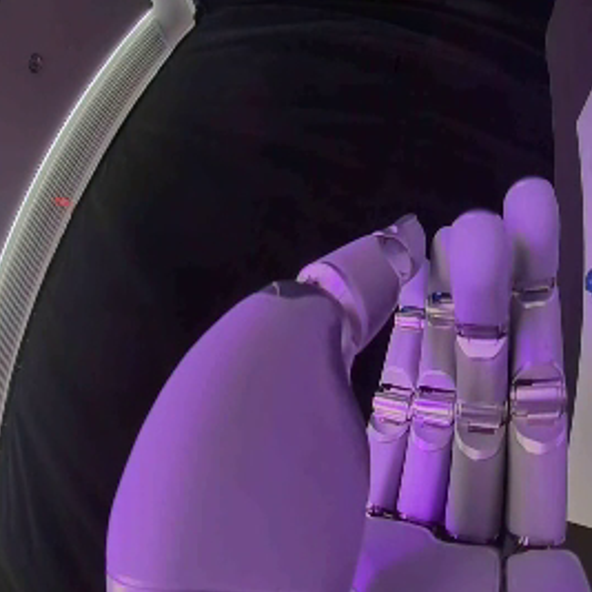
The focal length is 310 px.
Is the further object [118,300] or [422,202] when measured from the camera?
[118,300]

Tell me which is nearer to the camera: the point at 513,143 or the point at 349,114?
the point at 513,143

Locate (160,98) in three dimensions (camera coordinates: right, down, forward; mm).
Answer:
(-672, -772, 1297)

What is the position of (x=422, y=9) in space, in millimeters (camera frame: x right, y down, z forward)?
(443, -900, 900)

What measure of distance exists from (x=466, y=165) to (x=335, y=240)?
0.356m

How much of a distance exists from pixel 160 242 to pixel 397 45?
93.5 cm

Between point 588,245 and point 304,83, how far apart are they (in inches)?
36.80

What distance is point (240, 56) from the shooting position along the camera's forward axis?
1.152 m

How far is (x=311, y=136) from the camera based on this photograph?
82.6 cm

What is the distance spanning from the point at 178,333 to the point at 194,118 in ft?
2.353

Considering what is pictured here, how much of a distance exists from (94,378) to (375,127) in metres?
1.062

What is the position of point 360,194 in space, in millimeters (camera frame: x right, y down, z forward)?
(152, -201, 704)

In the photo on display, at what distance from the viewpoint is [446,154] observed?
65.5cm

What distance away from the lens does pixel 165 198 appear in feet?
3.235

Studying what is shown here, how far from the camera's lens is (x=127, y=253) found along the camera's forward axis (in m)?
0.976

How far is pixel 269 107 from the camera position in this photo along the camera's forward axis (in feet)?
3.090

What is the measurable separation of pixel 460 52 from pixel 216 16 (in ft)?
4.526

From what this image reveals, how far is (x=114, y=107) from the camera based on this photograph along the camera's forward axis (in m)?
1.369

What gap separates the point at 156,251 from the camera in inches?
36.06

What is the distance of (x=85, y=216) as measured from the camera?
1.210 m
